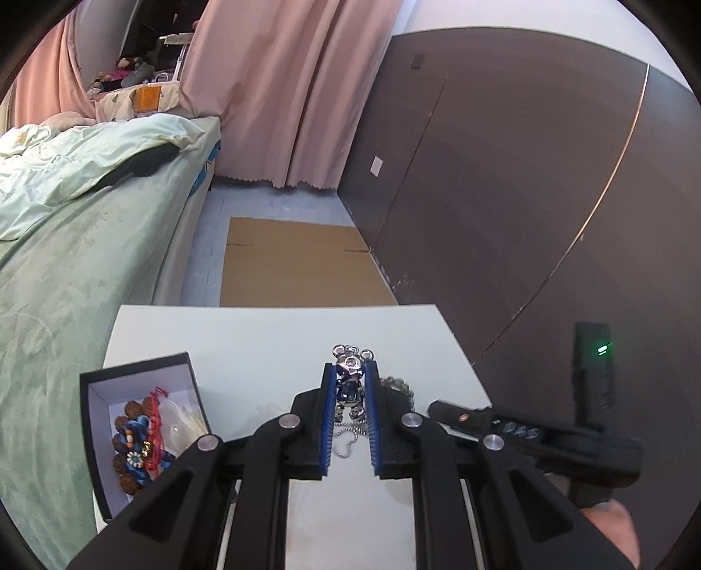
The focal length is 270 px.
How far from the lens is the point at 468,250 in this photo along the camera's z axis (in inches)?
30.37

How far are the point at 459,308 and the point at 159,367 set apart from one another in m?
0.812

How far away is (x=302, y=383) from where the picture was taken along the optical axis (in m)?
0.261

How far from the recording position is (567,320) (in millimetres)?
473

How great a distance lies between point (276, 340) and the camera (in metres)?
0.288

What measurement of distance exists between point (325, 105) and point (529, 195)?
1.222 m

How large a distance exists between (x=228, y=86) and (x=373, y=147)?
0.878 meters

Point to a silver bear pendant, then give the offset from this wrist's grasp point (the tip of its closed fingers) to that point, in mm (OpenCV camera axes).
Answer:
[351,377], offset (0, 3, -3)

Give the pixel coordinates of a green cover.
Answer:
[66, 263]

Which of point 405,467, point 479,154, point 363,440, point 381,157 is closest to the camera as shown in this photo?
point 405,467

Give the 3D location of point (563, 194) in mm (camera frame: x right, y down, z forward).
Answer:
(510, -255, 458)

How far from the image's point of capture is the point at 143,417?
6.23 inches

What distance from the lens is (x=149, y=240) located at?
14.64 inches

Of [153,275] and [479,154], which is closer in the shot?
[153,275]

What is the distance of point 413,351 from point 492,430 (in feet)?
0.662

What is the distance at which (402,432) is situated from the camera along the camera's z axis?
7.9 cm

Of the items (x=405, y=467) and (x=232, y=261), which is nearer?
(x=405, y=467)

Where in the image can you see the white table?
(263, 351)

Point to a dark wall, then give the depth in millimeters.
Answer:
(526, 197), 562 millimeters

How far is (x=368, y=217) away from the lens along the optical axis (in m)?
1.359

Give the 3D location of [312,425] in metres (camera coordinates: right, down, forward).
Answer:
(-0.012, 0.040, 0.078)

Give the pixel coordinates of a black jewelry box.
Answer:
(132,430)
